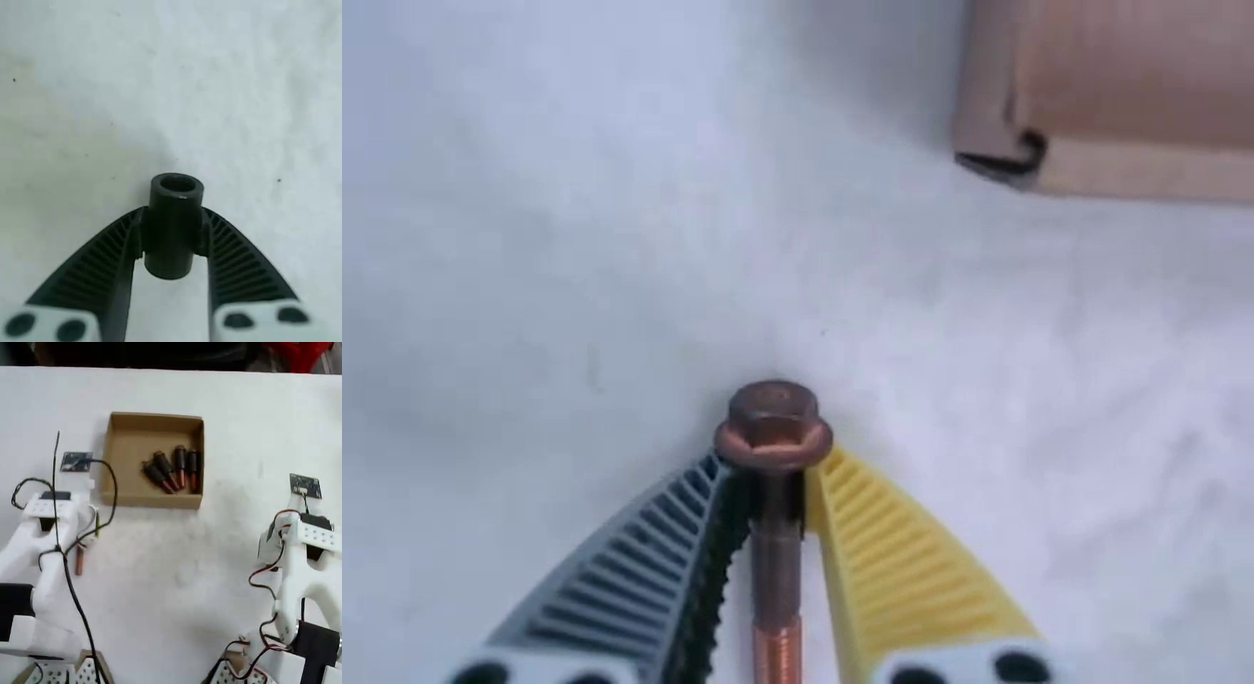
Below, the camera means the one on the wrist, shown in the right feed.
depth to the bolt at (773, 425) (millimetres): 108
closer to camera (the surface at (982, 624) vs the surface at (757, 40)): surface at (982, 624)
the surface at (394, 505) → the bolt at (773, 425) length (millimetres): 83
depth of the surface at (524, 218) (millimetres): 113
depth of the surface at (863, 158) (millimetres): 107
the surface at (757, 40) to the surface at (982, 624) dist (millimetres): 91
